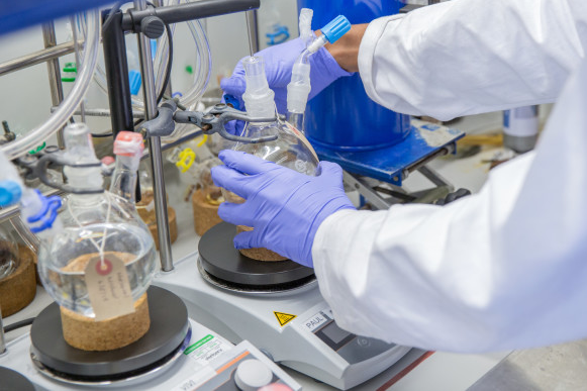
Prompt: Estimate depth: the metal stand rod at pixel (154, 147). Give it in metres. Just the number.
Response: 1.37

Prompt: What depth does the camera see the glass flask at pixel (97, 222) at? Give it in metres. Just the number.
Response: 1.17

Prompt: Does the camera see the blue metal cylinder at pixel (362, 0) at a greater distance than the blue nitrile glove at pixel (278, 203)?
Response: Yes

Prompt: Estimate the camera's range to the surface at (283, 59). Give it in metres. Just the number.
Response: 1.53

